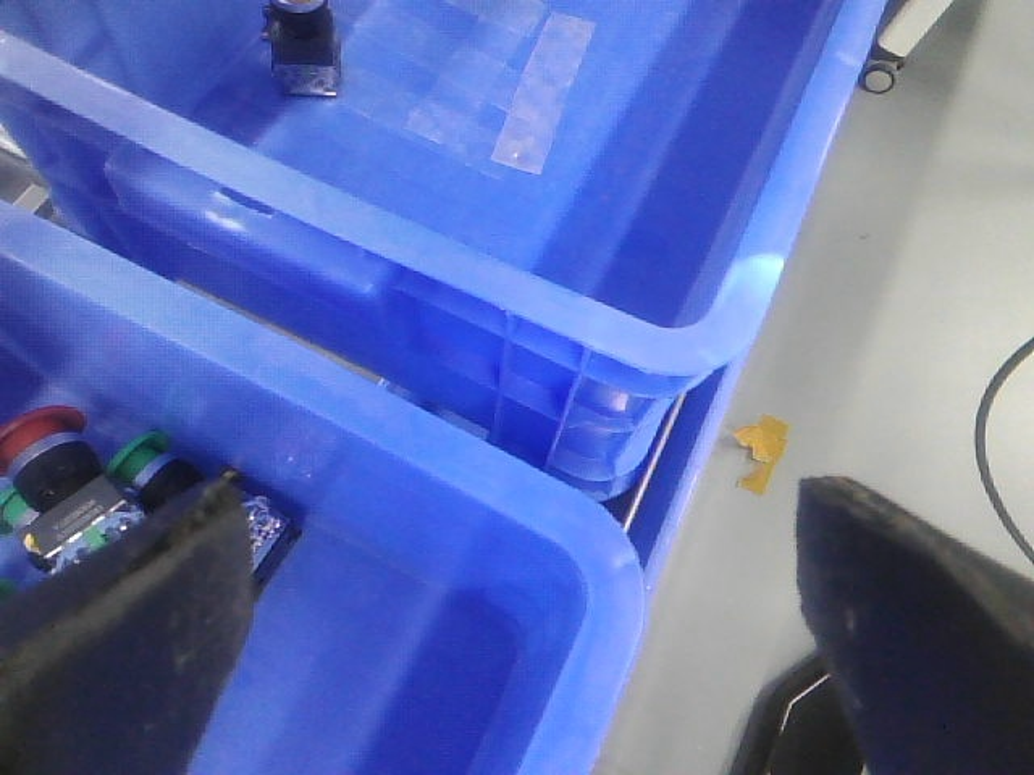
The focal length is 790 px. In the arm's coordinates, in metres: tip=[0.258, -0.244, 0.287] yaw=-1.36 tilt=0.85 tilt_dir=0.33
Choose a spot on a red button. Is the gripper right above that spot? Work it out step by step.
Red button: pixel (41, 433)
Going straight down, the gripper lands at: (552, 657)
Error right in the image ≈ -0.195 m
Error up in the image ≈ 0.088 m
Image right, in the arm's axes = (cos(yaw), sin(yaw)) = (cos(-1.36), sin(-1.36)) = (0.209, -0.978)
Image up, in the arm's axes = (-sin(yaw), cos(yaw)) = (0.978, 0.209)
Move = error right · image right + error up · image up = -0.195 · (0.209, -0.978) + 0.088 · (0.978, 0.209) = (0.045, 0.209) m
Target = tip + move = (0.258, -0.244) + (0.045, 0.209) = (0.303, -0.035) m
Distance to move = √(0.045² + 0.209²) = 0.214 m
Lined up (within 0.02 m)? 0.214 ≥ 0.02, so no
